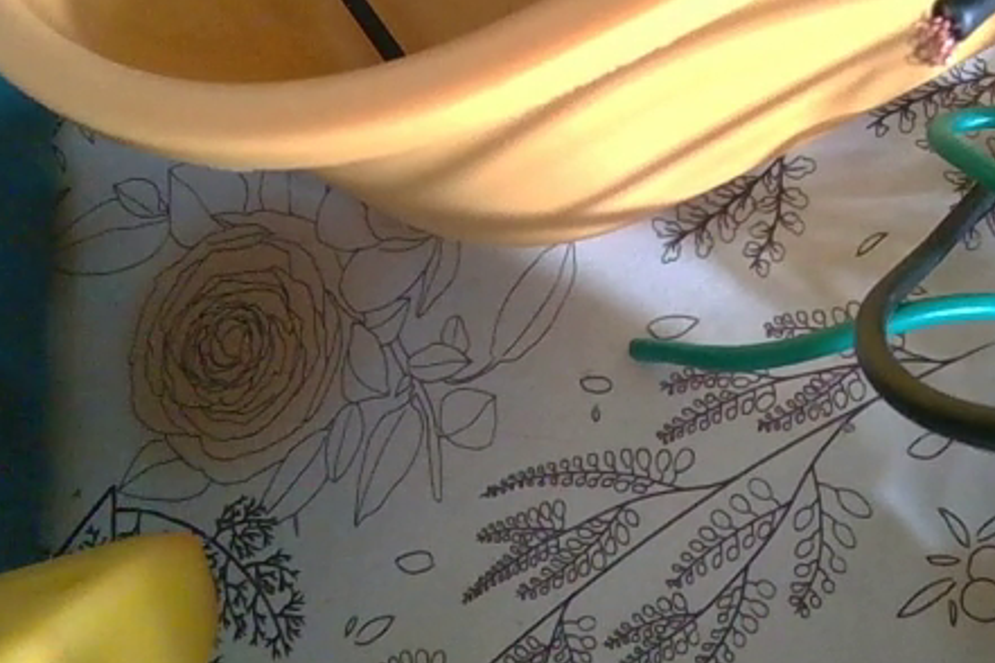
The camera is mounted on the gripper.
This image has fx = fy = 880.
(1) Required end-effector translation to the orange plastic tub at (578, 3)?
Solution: left by 5 millimeters, then up by 60 millimeters, then back by 6 millimeters
